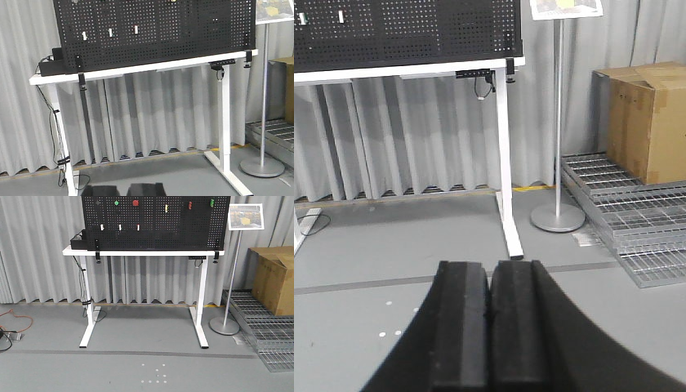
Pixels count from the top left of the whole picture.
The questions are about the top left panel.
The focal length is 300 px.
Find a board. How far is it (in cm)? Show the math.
Location: (178, 31)
Edge pixels: (59, 35), (255, 35)
Apparent span = 255 − 59 = 196 px
Real span ≈ 98.3 cm
Distance = focal length × real span / apparent span = 300 × 98.3 / 196 = 150.5 cm
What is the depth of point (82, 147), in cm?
237.5
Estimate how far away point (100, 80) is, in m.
2.175
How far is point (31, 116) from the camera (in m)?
2.309
